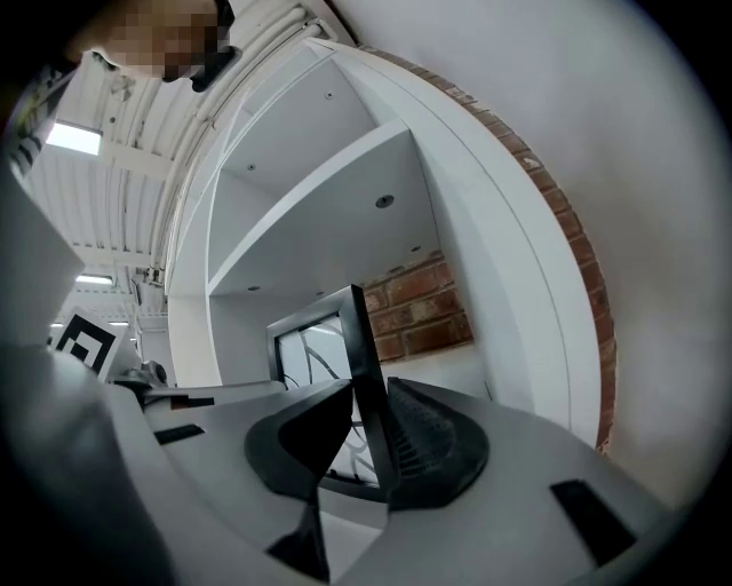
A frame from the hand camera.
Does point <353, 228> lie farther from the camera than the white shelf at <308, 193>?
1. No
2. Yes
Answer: 2
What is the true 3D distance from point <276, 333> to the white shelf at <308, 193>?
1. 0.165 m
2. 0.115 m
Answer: 2
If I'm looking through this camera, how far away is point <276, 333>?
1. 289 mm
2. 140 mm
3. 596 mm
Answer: 2
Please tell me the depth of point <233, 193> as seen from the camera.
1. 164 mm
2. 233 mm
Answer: 2
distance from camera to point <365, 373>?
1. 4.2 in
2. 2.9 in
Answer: 1
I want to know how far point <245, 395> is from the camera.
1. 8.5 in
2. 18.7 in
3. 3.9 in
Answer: 3
